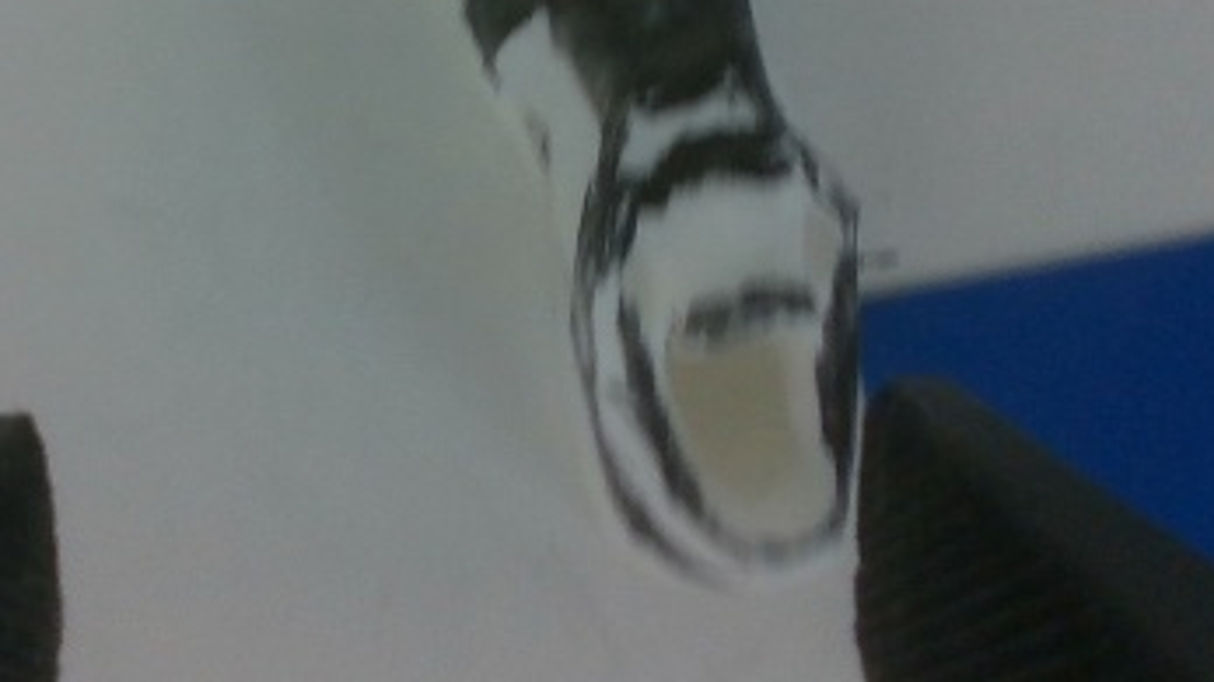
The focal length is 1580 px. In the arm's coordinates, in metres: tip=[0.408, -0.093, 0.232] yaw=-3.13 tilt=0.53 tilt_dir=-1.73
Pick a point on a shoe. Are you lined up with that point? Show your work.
Shoe: at (704, 211)
Going straight down, the gripper lands at: (362, 401)
Error right in the image ~ 0.051 m
Error up in the image ~ 0.029 m
Image right, in the arm's axes = (cos(yaw), sin(yaw)) = (cos(-3.13), sin(-3.13)) = (-1.000, -0.012)
Image up, in the arm's axes = (-sin(yaw), cos(yaw)) = (0.012, -1.000)
Move = error right * image right + error up * image up = 0.051 * (-1.000, -0.012) + 0.029 * (0.012, -1.000) = (-0.051, -0.030) m
Goal = tip + move = (0.408, -0.093) + (-0.051, -0.030) = (0.357, -0.123) m
Length of the move = sqrt((-0.051)**2 + (-0.030)**2) = 0.059 m
Lined up (within 0.02 m)? 0.059 >= 0.02, so no
